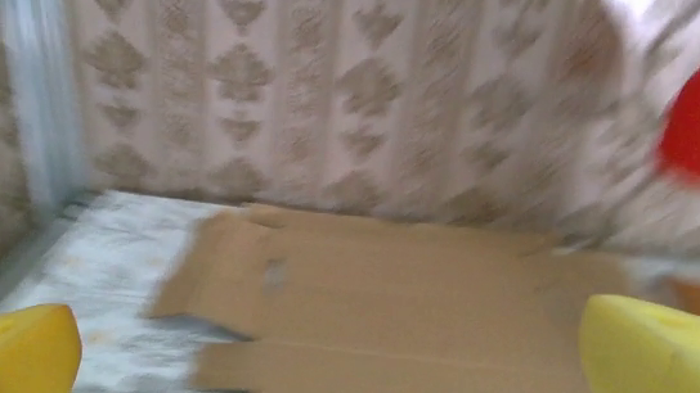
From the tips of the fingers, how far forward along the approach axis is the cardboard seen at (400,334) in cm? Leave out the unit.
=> 25
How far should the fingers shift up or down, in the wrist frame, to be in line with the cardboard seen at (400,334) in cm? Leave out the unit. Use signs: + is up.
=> -27
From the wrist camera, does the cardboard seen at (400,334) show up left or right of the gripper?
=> right
